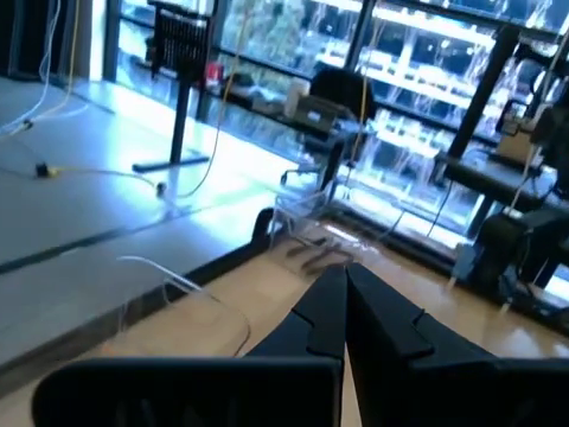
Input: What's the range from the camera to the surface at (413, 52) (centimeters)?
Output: The camera is 315 centimeters from the surface at (413, 52).
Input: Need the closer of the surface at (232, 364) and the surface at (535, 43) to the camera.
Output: That would be the surface at (232, 364).
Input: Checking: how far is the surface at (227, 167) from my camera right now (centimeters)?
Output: Estimated at 360 centimeters.
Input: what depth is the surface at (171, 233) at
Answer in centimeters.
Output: Looks like 233 centimeters.
